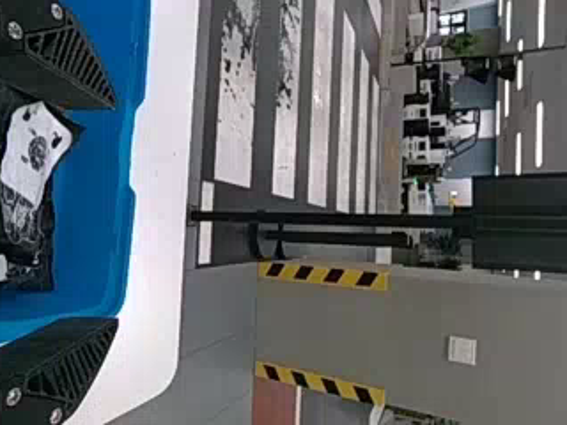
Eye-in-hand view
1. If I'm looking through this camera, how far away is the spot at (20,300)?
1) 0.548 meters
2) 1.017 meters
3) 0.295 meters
3)
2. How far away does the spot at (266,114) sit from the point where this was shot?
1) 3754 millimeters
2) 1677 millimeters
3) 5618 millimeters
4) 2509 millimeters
4)
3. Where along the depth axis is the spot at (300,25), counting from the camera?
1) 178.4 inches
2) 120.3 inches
2)
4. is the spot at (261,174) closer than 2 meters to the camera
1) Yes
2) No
2)
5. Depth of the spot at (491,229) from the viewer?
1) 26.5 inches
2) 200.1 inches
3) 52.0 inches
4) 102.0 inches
3)
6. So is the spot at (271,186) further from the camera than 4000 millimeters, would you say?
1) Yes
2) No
2)
